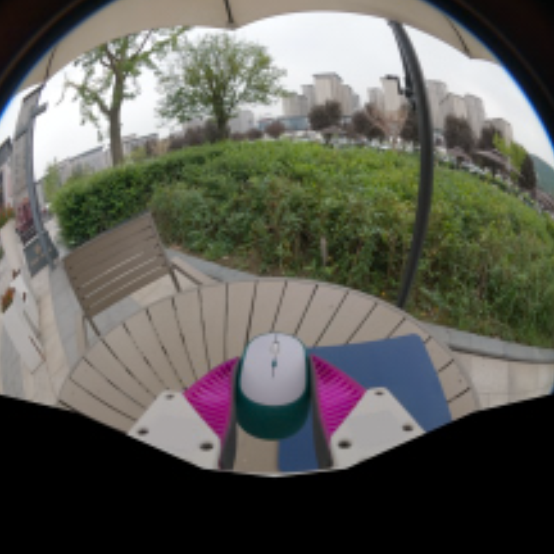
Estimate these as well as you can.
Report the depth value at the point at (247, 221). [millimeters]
1991mm
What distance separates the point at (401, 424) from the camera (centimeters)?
7cm
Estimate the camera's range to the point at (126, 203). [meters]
2.56m
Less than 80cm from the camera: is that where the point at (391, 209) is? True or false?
false
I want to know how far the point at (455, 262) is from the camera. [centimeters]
117cm
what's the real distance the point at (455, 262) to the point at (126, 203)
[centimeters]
377cm
